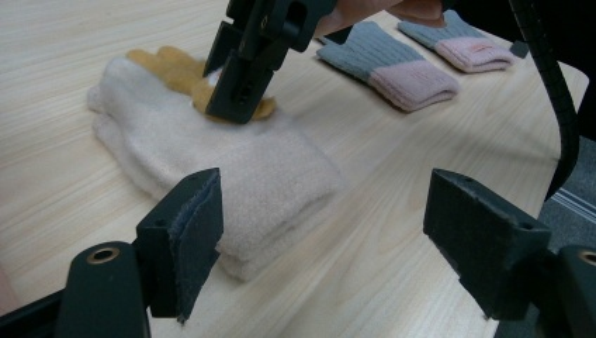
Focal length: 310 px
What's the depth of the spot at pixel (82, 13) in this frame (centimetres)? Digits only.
31.6
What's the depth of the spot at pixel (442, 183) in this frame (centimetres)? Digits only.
9.2
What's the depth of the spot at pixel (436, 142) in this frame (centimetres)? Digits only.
24.7
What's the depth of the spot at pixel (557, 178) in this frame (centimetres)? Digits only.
25.0
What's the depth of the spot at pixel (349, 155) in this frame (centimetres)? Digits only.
22.6
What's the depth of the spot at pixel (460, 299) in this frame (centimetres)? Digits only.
16.3
